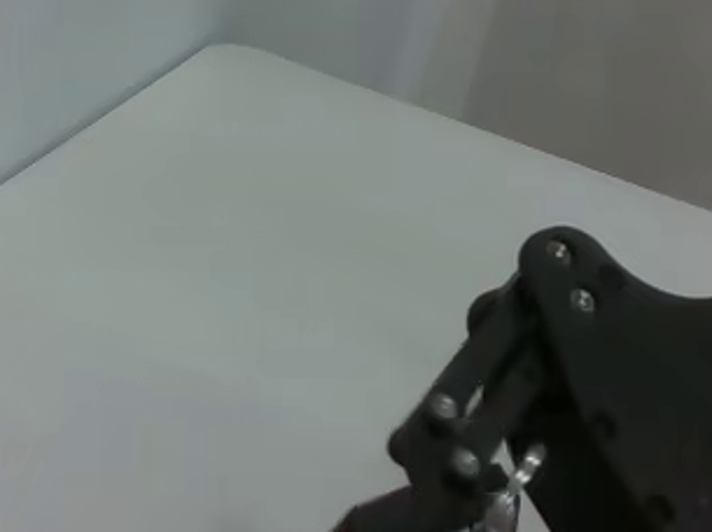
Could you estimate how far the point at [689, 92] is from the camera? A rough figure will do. ~152 centimeters
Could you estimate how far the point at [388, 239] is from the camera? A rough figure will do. ~67 centimeters
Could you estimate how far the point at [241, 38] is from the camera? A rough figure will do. ~83 centimeters
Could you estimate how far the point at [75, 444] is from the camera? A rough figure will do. ~50 centimeters
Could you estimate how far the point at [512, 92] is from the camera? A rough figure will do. ~158 centimeters
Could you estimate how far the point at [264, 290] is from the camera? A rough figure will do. ~61 centimeters
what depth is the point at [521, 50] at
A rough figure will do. ~154 centimeters
